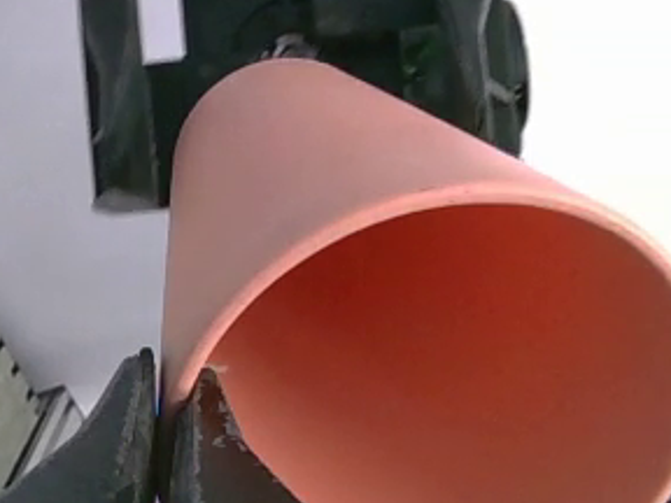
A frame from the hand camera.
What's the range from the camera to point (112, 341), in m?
Maybe 0.874 m.
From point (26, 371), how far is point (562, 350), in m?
Close to 0.791 m.
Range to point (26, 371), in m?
0.880 m.
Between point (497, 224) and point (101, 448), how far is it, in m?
That's roughly 0.108 m.
